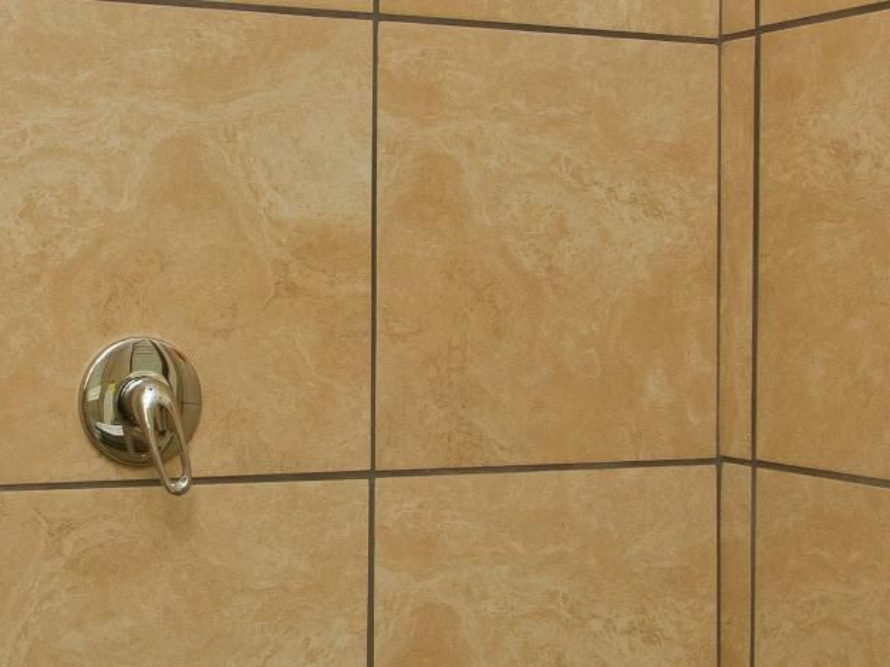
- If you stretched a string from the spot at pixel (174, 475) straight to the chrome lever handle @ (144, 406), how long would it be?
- 6 centimetres
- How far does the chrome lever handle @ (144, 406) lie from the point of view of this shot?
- 137 centimetres
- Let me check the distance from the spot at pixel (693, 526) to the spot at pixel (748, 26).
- 39 centimetres
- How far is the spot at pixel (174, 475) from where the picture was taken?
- 141 centimetres
